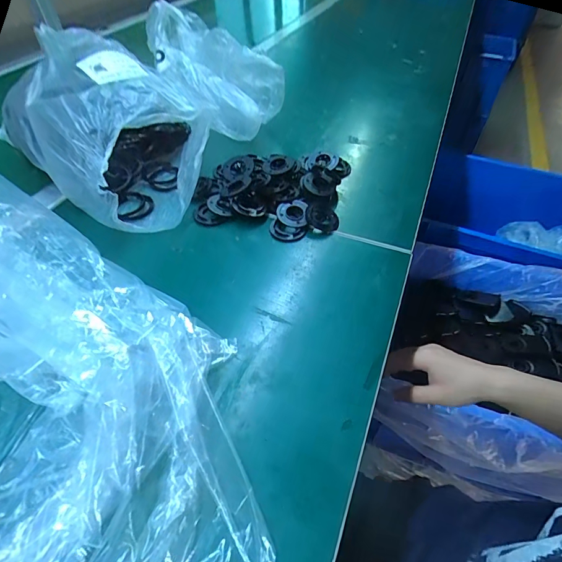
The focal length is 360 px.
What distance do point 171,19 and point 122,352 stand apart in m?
0.561

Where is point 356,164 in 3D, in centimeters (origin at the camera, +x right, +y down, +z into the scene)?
(11.4, -17.4, 54.1)

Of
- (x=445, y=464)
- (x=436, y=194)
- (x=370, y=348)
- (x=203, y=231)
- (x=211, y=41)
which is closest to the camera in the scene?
(x=370, y=348)

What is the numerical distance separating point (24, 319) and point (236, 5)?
89.70 inches

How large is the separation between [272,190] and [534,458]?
59.7 cm

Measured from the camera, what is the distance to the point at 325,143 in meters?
0.578

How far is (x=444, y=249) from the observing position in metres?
0.859

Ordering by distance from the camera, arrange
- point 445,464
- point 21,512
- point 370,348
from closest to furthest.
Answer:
point 21,512
point 370,348
point 445,464

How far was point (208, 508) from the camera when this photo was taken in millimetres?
240

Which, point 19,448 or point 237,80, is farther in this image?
point 237,80

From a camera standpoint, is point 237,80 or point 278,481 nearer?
point 278,481

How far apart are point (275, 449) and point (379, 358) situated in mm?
125

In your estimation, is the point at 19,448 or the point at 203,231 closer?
the point at 19,448

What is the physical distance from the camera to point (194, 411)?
26.9 centimetres

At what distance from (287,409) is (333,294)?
0.445 ft

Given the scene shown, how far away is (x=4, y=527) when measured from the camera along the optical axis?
0.737ft

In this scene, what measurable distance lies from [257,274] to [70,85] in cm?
31.5

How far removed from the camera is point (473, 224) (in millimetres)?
1170

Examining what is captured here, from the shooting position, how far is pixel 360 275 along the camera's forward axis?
0.400 meters

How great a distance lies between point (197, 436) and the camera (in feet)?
0.857

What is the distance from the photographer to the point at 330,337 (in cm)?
34.0

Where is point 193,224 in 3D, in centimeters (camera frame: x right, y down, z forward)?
(-10.6, -6.7, 44.4)

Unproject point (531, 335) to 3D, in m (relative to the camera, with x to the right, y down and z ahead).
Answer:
(0.543, 0.118, 0.737)
